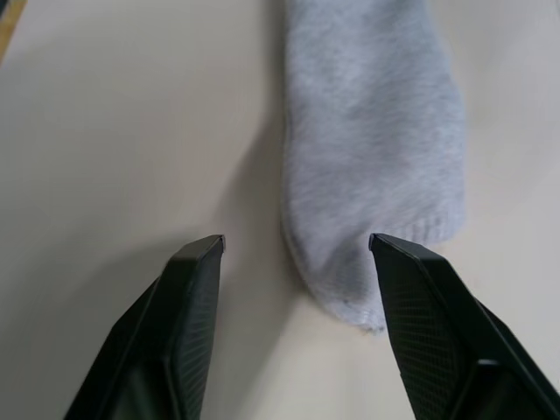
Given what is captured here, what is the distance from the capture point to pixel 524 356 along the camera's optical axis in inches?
2.40

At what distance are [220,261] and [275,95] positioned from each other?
7.2 cm

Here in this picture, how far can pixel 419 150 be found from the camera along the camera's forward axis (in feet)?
0.43

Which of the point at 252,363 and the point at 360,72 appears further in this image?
the point at 360,72

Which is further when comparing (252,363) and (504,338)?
(252,363)

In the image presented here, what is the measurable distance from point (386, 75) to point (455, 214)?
6.4 cm

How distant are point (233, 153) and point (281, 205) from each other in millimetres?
26

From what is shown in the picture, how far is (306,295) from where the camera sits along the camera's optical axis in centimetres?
10.9

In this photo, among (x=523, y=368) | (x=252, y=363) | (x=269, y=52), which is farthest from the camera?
(x=269, y=52)

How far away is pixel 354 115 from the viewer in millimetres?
131

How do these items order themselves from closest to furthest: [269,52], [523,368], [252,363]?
1. [523,368]
2. [252,363]
3. [269,52]

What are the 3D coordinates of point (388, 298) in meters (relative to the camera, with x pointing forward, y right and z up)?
(0.096, 0.030, -0.026)

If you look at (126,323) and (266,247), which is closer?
(126,323)

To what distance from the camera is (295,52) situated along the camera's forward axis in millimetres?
136

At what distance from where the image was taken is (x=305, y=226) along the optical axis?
0.11m

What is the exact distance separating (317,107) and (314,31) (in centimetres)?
4.0

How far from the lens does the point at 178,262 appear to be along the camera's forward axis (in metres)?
0.07

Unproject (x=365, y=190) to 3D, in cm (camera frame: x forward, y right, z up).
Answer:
(11.7, 2.9, 0.6)

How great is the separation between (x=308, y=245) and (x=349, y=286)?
18mm

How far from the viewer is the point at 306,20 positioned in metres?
0.14

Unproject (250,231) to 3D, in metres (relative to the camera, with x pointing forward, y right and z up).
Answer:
(0.112, -0.010, -0.008)

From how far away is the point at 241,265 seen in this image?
0.354ft

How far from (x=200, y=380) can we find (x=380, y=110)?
0.368ft
